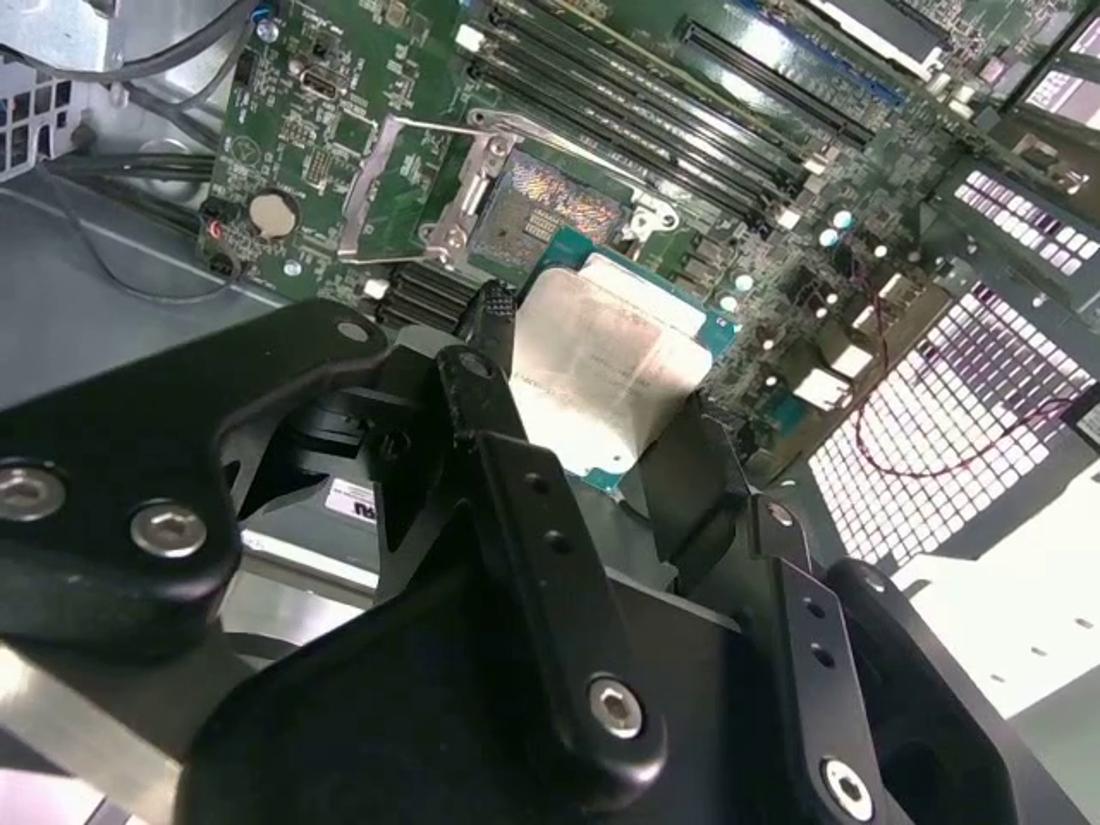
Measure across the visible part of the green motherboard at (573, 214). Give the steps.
True span ≈ 31.4 cm
Opposite edges: (205, 214), (918, 214)
Span in the image = 918 - 205 = 713 px
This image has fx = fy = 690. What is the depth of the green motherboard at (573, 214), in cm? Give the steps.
Depth = focal length * true span / span in the image = 690 * 31.4 / 713 = 30.4 cm
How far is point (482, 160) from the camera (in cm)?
28.6
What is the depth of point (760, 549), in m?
0.103
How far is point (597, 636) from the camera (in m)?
0.068
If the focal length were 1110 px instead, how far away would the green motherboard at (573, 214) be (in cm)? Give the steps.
Depth = focal length * true span / span in the image = 1110 * 31.4 / 713 = 48.9 cm
